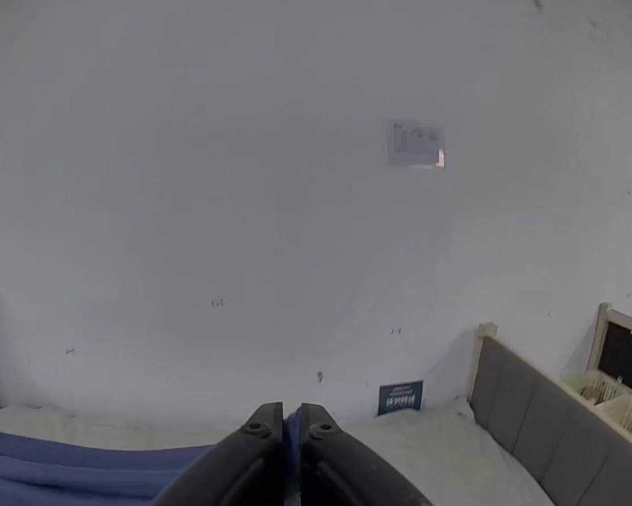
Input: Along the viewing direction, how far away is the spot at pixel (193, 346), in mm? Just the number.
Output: 1014
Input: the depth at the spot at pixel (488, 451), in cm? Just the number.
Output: 78
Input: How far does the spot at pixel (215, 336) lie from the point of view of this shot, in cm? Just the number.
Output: 102
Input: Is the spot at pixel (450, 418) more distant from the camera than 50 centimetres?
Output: yes
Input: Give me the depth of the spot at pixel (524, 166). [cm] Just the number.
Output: 106
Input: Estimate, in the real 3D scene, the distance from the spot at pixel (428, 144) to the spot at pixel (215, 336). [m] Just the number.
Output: 0.96
